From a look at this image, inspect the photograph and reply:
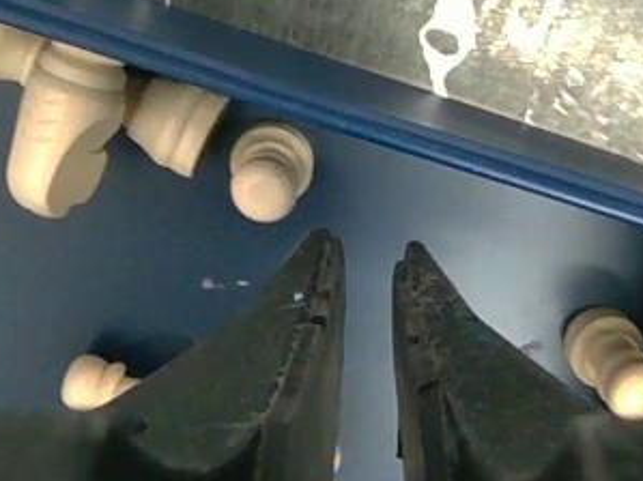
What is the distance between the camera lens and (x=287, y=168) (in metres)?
0.17

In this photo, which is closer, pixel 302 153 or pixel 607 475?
pixel 607 475

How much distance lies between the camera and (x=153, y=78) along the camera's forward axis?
170 mm

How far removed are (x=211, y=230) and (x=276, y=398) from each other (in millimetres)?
109

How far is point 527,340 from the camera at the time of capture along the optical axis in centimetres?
19.5

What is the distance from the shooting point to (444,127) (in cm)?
13.8

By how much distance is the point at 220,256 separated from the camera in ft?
0.63

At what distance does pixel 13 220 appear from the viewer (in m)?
0.19

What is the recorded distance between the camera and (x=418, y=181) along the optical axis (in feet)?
0.61

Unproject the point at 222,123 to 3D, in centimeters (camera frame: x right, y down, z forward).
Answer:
(-1.9, -2.3, 18.3)

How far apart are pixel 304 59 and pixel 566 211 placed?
6.3 cm

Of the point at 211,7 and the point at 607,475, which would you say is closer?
the point at 607,475

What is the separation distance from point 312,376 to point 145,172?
9.5cm

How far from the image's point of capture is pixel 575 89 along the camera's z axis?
182mm

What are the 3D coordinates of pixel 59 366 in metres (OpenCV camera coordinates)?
(-0.054, 0.025, 0.199)

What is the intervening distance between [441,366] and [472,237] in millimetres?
99

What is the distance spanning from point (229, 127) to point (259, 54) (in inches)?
1.30

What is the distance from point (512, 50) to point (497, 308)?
53 mm

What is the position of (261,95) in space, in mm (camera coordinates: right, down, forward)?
(-8, -20, 128)

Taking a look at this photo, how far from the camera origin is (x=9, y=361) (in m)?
0.20
